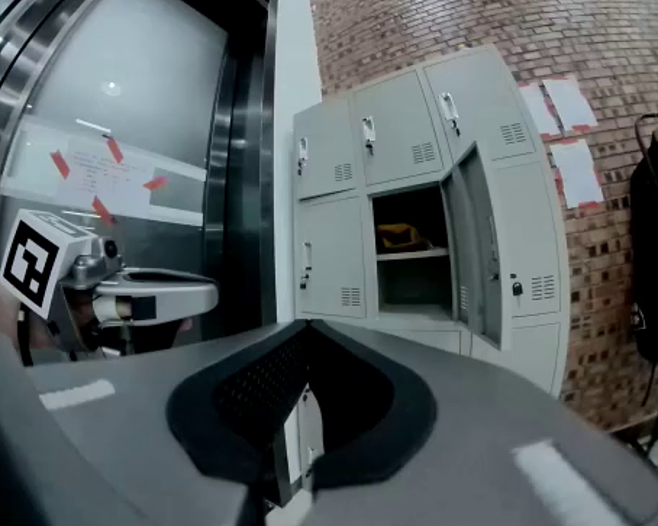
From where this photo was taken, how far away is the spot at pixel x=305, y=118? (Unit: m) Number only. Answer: 0.838
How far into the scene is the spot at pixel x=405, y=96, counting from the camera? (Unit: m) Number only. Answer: 0.631
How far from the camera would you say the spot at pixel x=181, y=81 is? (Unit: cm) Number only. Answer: 61.0
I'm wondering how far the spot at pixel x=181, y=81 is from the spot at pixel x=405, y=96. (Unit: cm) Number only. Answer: 94.3
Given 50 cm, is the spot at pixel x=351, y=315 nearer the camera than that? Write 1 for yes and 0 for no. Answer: 0
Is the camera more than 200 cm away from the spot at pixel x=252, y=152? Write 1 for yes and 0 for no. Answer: 0
